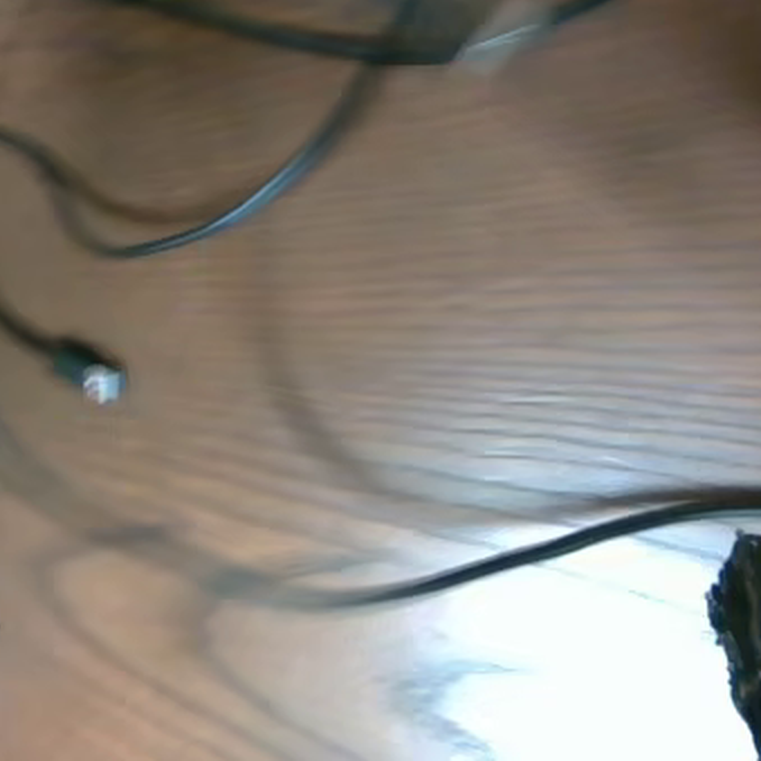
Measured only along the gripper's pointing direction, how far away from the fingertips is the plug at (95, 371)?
20.1 cm
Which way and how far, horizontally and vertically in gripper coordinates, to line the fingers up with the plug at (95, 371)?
10.1 cm to the left; 6.2 cm down
